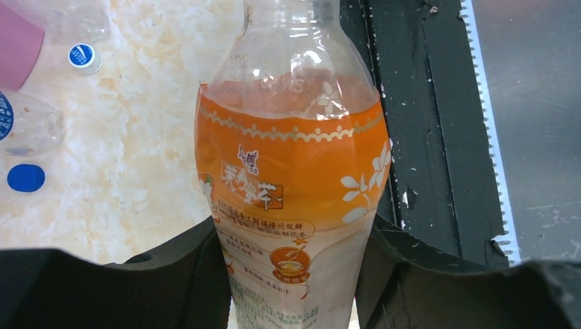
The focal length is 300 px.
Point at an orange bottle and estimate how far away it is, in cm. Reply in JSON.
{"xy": [294, 185], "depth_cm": 7.1}
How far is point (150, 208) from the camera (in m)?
0.323
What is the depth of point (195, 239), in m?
0.090
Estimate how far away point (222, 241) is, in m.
0.096
